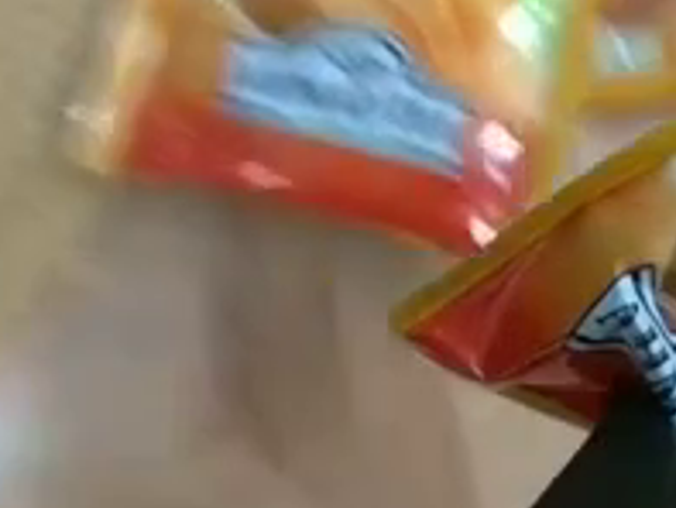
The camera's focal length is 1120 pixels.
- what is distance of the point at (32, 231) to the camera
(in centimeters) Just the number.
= 16.0
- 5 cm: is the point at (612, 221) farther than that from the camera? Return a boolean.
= true
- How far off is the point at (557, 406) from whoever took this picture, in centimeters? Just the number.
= 10.9
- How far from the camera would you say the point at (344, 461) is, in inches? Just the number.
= 6.3
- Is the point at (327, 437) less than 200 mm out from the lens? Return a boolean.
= true
